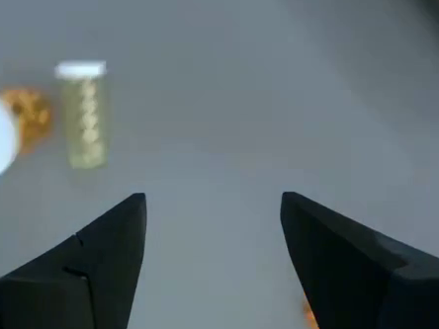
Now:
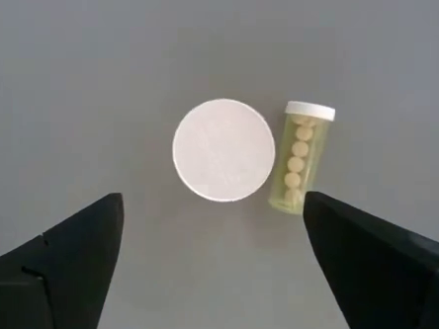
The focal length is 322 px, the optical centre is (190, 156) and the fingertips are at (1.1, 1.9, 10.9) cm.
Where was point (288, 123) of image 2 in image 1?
[66, 86]
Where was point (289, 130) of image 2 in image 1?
[70, 92]
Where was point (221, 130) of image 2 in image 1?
out of view
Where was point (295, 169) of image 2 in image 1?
[88, 125]
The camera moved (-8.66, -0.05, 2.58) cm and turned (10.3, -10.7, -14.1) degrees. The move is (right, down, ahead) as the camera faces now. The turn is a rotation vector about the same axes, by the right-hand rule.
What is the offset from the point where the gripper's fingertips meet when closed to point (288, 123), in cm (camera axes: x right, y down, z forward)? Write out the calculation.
Match in image 1: (66, 86)
Lens distortion: small
Corrected for the turn = (66, 86) rotated by (-10.3, 10.7, 14.1) degrees = (145, 128)
Disparity in x = 145 − 288 = -143 px
Pixels from centre = 145 − 190 = -45 px
Depth = (focal length × move right − pixels from centre × move ahead) / disparity = (322 × (-8.66) − (-45) × 2.58) / (-143) = (-2788.52 − (-116.1)) / (-143) = -2672.42 / (-143) = 18.7 cm
Right of the camera = (x − centre x) × depth / focal length = (288 − 190) × 18.7 / 322 = 5.7 cm
Down from the camera = (y − centre y) × depth / focal length = (123 − 156) × 18.7 / 322 = -1.9 cm
From the fingertips = (right, down, depth) − fingertips = (5.7, -1.9, 18.7) − (1.1, 1.9, 10.9) = (4.6, -3.8, 7.8) cm
If I closed now, would that point be between the fingertips? no
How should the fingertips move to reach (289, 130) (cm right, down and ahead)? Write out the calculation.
Match in image 1: (70, 92)
Lens distortion: small
Corrected for the turn = (70, 92) rotated by (-10.3, 10.7, 14.1) degrees = (147, 134)
Disparity in x = 147 − 289 = -142 px
Pixels from centre = 147 − 190 = -43 px
Depth = (focal length × move right − pixels from centre × move ahead) / disparity = (322 × (-8.66) − (-43) × 2.58) / (-142) = (-2788.52 − (-110.94)) / (-142) = -2677.58 / (-142) = 18.9 cm
Right of the camera = (x − centre x) × depth / focal length = (289 − 190) × 18.9 / 322 = 5.8 cm
Down from the camera = (y − centre y) × depth / focal length = (130 − 156) × 18.9 / 322 = -1.5 cm
From the fingertips = (right, down, depth) − fingertips = (5.8, -1.5, 18.9) − (1.1, 1.9, 10.9) = (4.7, -3.4, 8.0) cm
If I closed now, would that point be between the fingertips? no
